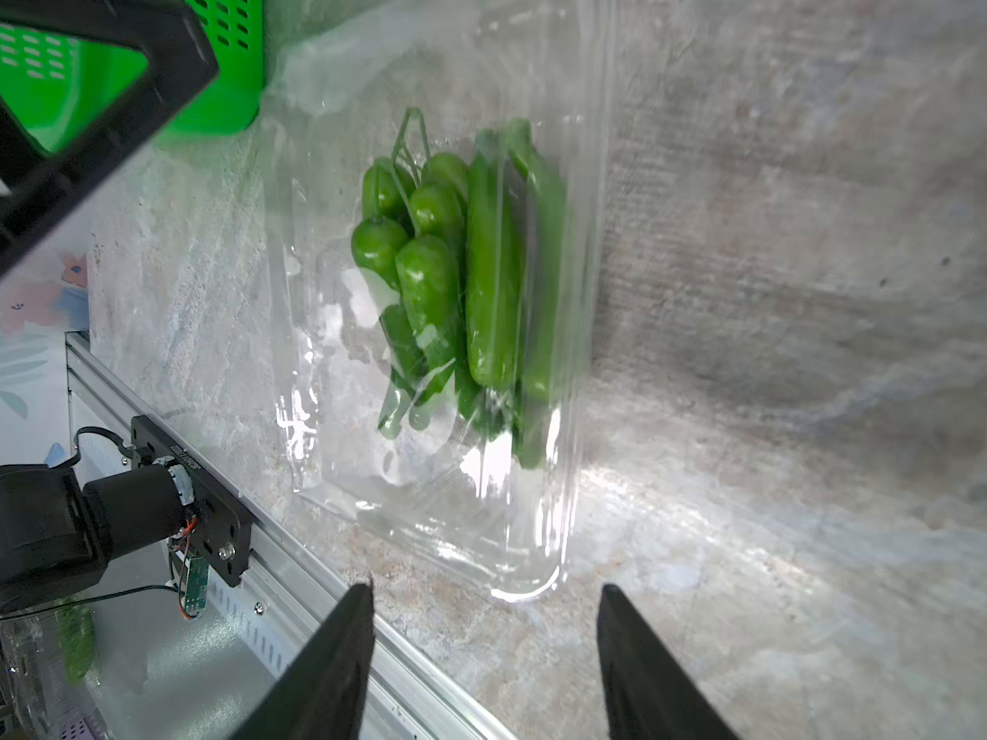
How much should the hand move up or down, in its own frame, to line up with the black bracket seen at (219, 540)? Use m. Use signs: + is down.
0.189
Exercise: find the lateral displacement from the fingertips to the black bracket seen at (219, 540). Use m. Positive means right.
-0.232
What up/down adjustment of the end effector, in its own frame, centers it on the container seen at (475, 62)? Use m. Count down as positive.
-0.120
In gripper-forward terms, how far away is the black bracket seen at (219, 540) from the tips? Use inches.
7.4
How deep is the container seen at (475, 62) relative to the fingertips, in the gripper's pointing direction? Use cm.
16.3
